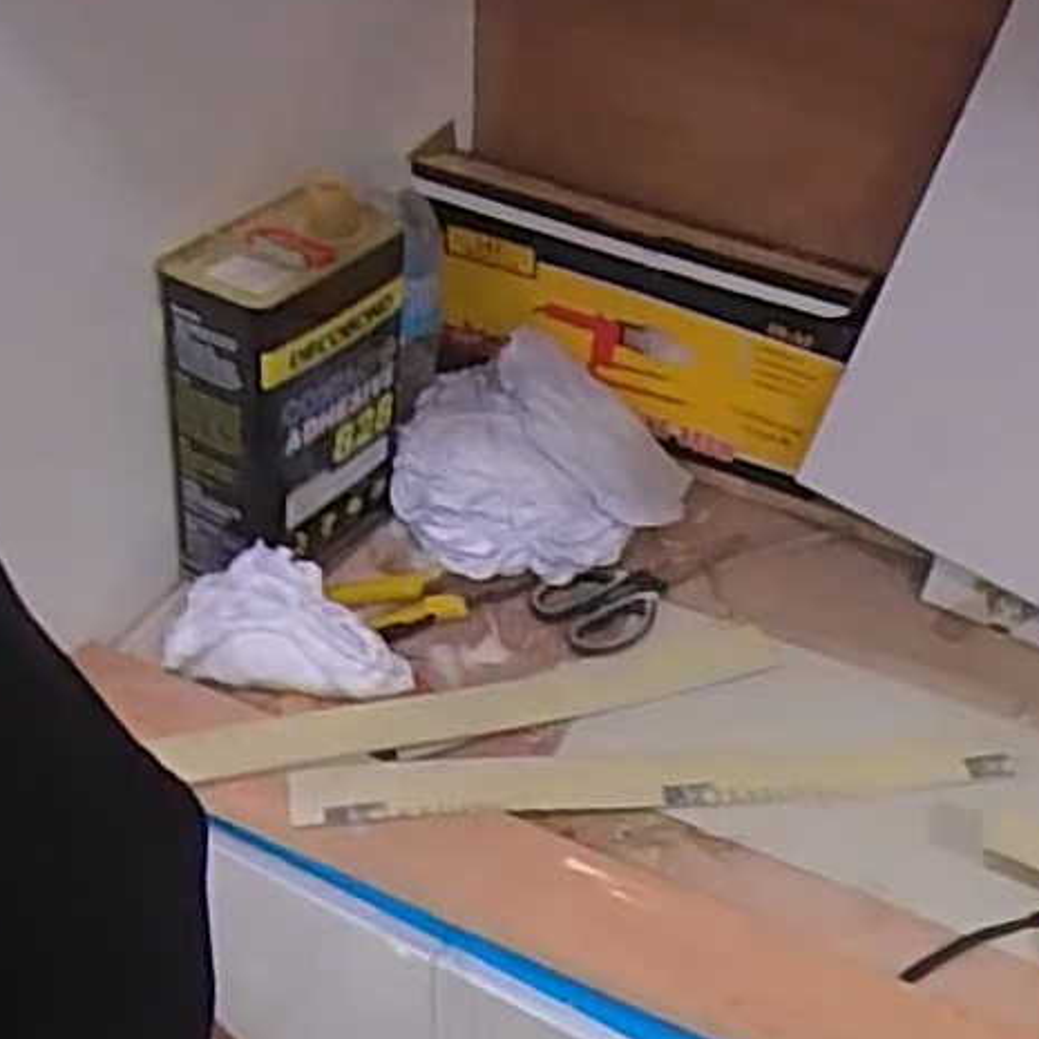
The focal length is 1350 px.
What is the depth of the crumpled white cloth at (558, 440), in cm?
106.5
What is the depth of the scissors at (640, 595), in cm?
106.0
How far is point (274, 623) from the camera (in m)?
0.902
